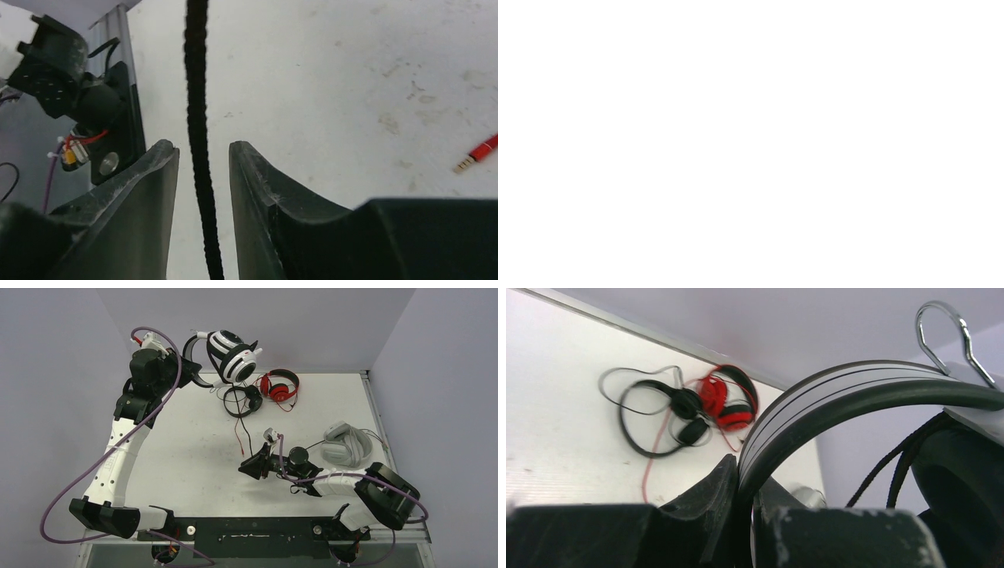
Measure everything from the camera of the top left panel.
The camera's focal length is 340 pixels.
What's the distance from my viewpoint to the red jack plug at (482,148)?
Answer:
Approx. 214mm.
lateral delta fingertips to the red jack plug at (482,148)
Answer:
180mm right.
